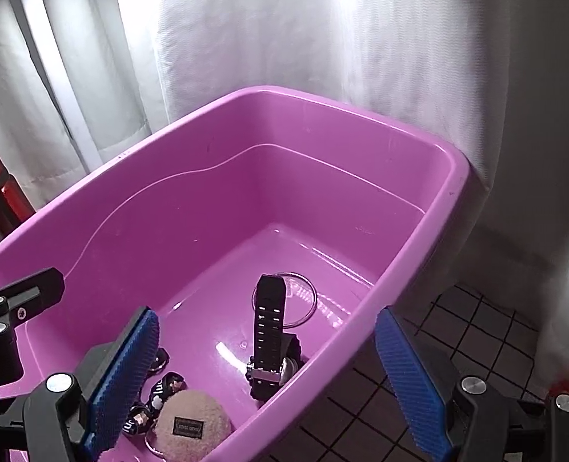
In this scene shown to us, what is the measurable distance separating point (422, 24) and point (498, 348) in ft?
1.06

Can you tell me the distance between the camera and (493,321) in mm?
342

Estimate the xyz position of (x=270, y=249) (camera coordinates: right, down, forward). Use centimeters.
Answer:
(-1.8, 2.3, 44.3)

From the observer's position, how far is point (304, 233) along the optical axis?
1.446 feet

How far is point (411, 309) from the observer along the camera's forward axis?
1.205ft

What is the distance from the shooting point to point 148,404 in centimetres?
30.0

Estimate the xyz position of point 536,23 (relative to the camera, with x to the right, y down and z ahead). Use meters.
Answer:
(0.184, -0.148, 0.171)

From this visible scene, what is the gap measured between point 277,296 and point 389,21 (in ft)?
0.74

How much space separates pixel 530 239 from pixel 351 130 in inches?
8.35

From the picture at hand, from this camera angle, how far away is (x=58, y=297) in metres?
0.15

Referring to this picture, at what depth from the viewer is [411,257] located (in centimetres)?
18.2

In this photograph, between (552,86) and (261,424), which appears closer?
(261,424)

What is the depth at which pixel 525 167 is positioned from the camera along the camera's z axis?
0.843ft

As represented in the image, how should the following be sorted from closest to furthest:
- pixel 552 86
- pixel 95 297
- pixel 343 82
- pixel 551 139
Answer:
pixel 552 86, pixel 551 139, pixel 95 297, pixel 343 82

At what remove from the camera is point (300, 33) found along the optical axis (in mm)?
329

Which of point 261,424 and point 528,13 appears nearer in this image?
point 261,424

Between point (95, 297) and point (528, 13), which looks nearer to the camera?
point (528, 13)

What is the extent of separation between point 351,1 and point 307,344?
1.080 feet

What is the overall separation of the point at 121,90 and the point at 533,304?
67.9 cm

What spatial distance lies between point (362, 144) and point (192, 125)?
0.16 meters

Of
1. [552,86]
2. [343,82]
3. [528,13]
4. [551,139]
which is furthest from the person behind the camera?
[343,82]

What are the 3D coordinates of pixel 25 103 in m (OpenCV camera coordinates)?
(-0.392, -0.196, 0.404)

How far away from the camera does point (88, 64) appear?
1.456 ft
